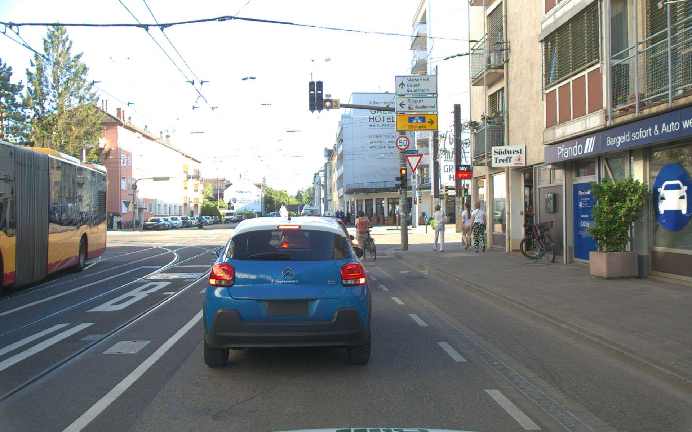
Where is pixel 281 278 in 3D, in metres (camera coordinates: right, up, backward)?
(-0.67, -0.60, -5.54)

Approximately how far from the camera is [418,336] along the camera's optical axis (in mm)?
7383

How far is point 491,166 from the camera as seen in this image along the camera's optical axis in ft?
68.7

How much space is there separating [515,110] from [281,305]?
1473 centimetres

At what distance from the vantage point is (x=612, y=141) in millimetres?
11799

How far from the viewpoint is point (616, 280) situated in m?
10.9

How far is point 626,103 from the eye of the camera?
37.6ft

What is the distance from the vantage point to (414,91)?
76.3 ft

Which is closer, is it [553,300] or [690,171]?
[553,300]

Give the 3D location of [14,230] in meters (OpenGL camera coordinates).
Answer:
(-6.34, -0.32, -10.94)

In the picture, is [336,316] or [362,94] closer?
[336,316]

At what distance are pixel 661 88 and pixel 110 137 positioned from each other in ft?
221

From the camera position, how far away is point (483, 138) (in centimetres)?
1989

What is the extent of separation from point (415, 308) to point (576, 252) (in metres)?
6.81

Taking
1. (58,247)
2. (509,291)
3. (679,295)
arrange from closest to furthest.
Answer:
(679,295)
(509,291)
(58,247)

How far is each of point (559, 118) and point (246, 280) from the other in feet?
35.2

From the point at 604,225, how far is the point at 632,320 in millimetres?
4473

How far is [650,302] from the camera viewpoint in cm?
845

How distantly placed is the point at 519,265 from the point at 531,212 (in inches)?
201

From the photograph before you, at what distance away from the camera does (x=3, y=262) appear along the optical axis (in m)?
10.7

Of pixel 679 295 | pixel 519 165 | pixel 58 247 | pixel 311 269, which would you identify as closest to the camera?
pixel 311 269

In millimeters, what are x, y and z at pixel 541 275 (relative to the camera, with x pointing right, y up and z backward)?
(4053, -1275, -12401)

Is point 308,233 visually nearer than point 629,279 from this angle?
Yes
